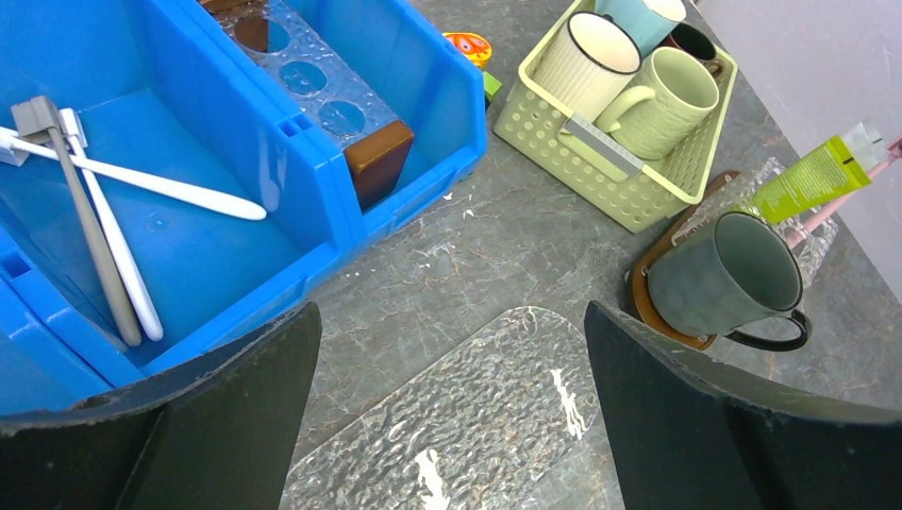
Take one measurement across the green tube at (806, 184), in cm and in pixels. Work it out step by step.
Actual size ≈ 3.9 cm
Opposite edges: (793, 165), (820, 204)
Size in pixels = √((820 − 793)² + (204 − 165)²) = 47 px
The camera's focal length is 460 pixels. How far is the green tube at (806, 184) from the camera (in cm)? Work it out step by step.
Distance from the camera = focal length × actual size ÷ size in pixels = 460 × 3.9 ÷ 47 = 38.2 cm
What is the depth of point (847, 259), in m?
0.619
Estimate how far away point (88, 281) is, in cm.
29.6
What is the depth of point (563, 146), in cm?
44.6
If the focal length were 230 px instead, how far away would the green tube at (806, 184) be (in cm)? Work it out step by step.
Distance from the camera = focal length × actual size ÷ size in pixels = 230 × 3.9 ÷ 47 = 19.1 cm
